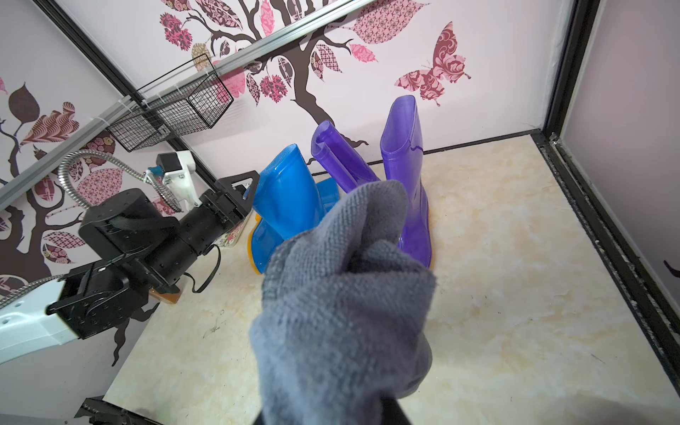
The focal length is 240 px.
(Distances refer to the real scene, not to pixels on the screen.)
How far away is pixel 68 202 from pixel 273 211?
62.8cm

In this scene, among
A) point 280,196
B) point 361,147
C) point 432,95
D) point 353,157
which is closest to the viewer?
point 280,196

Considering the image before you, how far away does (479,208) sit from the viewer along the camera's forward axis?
1.826 ft

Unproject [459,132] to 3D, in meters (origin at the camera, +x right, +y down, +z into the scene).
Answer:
(0.393, -0.210, 0.733)

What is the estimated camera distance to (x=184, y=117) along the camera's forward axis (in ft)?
2.587

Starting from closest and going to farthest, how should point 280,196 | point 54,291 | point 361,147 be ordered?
point 54,291
point 280,196
point 361,147

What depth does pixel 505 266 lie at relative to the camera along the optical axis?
45.9 centimetres

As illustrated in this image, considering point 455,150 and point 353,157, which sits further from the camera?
point 455,150

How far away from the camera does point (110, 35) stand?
2.330ft

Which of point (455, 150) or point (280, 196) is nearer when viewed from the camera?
point (280, 196)

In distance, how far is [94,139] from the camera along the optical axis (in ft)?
2.416

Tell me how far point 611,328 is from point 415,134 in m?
0.399

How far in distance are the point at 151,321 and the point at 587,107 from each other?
126.4cm

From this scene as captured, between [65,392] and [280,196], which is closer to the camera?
[280,196]

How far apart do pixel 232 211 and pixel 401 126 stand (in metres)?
0.310

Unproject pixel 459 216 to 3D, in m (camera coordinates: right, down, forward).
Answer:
(0.304, 0.026, 0.564)

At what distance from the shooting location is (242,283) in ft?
2.287

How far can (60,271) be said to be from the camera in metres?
0.637

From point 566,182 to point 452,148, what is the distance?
0.291 metres

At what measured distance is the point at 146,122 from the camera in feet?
2.752

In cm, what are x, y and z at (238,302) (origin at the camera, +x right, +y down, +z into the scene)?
(-25.8, 25.2, 65.7)

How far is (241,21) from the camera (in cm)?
62.7

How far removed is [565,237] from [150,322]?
42.89 inches
